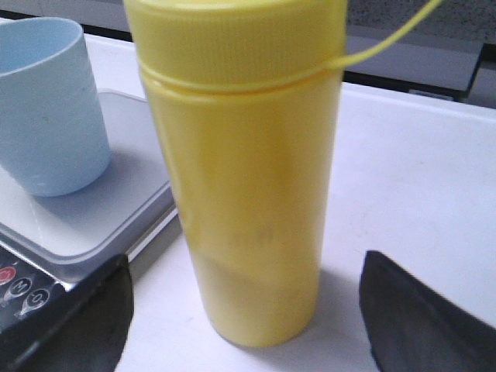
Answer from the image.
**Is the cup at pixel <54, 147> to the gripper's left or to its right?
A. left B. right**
A

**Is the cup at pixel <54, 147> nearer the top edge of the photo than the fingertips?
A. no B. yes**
B

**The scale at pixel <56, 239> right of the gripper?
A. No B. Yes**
A

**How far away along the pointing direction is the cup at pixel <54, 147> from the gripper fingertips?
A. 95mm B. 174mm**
A

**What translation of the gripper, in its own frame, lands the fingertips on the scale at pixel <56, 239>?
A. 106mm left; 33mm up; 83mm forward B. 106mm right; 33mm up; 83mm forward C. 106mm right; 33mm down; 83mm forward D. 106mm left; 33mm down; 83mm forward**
D

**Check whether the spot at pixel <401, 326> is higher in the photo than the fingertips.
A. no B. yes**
A

